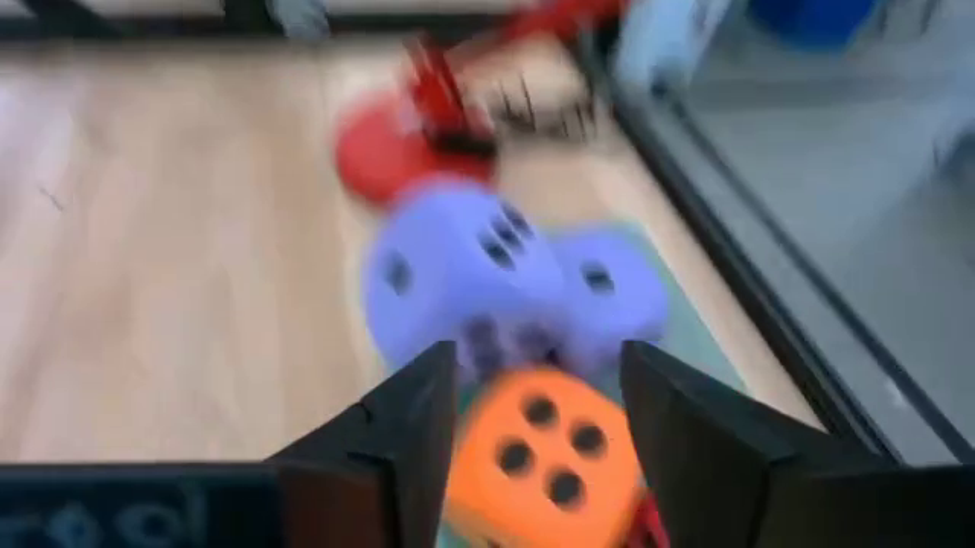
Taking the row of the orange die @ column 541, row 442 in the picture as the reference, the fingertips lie above it.
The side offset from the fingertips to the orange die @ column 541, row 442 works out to 12 millimetres to the right.
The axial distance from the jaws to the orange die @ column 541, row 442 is 80 millimetres.
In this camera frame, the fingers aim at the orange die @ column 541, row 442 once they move down.
